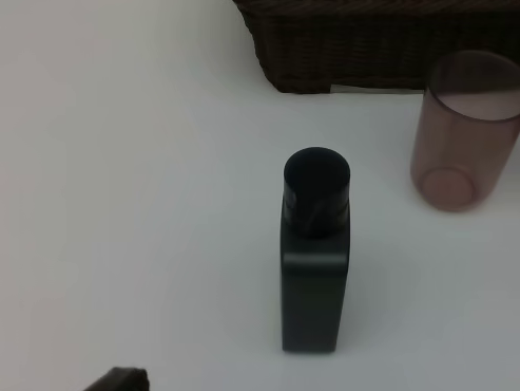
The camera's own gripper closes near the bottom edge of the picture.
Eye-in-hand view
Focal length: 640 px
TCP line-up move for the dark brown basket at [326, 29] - 0.5 inches to the left / 1.0 inches up.
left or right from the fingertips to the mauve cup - Right.
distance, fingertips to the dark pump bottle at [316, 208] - 6.3 inches.
